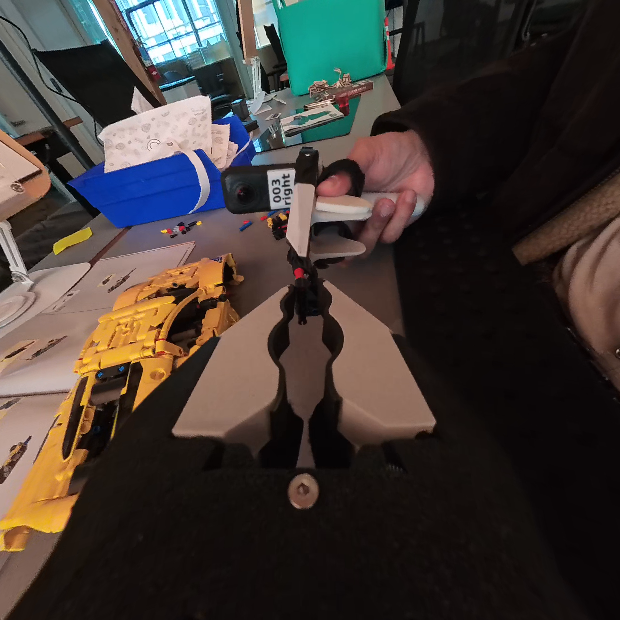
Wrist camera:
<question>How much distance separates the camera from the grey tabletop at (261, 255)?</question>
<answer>0.349 m</answer>
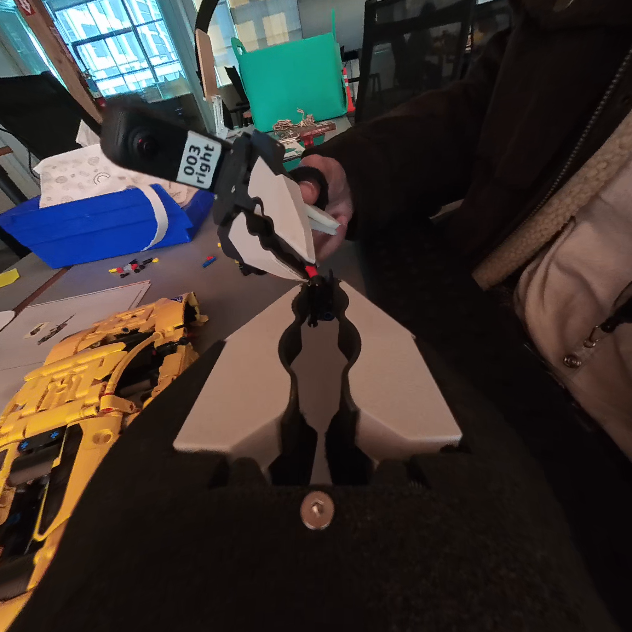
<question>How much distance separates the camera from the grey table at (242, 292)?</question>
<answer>0.349 m</answer>
